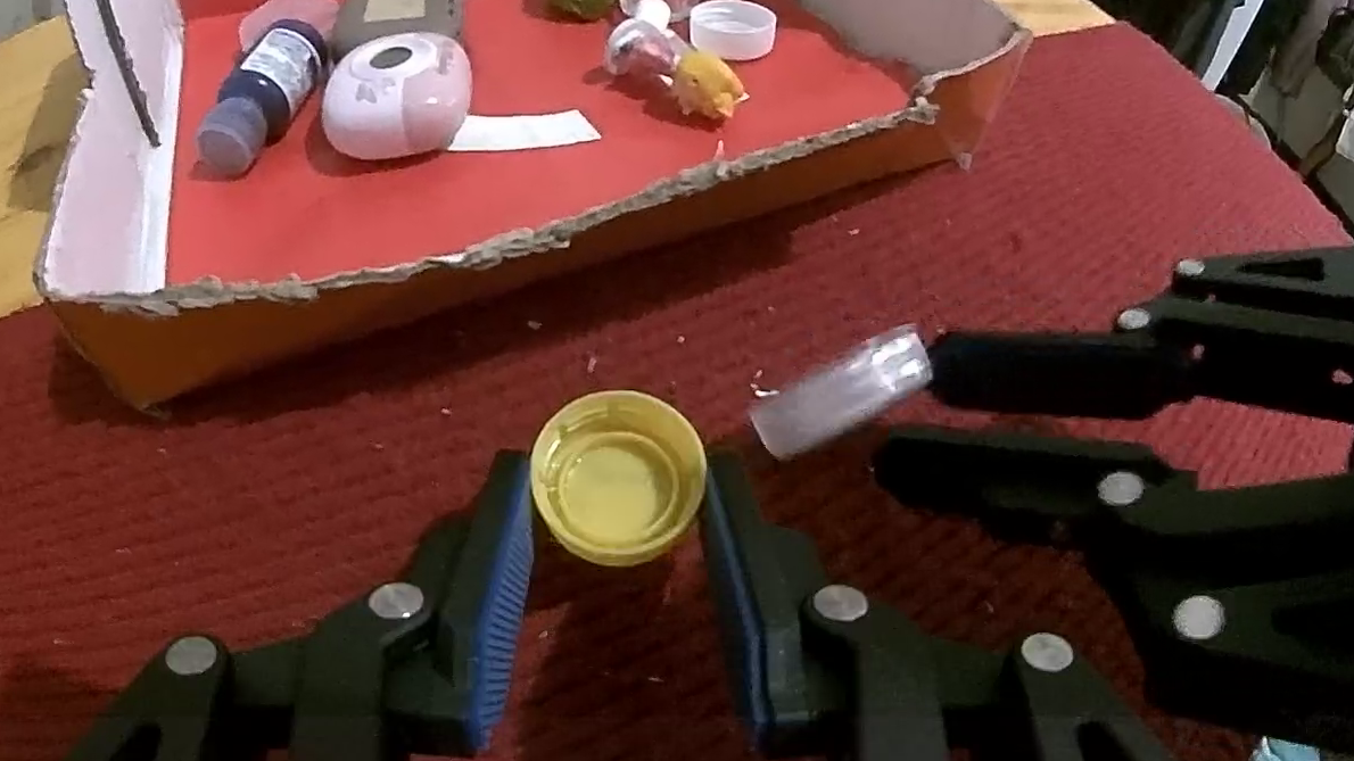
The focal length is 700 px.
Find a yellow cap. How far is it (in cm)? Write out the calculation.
Location: (619, 491)
Endpoints: (618, 390), (618, 567)
Apparent size = 567 - 390 = 177 px
Real size ≈ 3.1 cm
Distance = focal length × real size / apparent size = 700 × 3.1 / 177 = 12.3 cm
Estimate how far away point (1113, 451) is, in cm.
9.2
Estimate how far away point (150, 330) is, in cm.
11.7
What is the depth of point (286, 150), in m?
0.20
